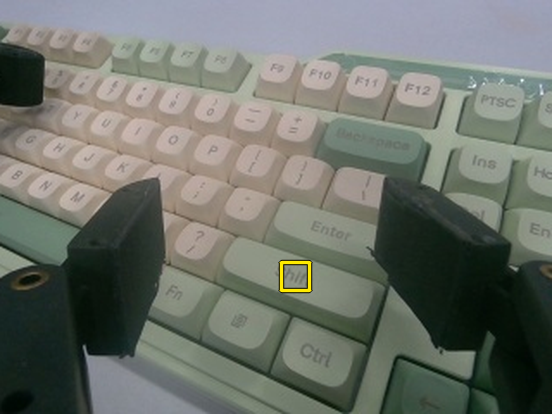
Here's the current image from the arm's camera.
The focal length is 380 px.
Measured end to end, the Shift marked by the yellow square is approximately 0.048 metres.
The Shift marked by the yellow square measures 0.016 metres across.
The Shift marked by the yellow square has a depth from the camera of 0.114 metres.
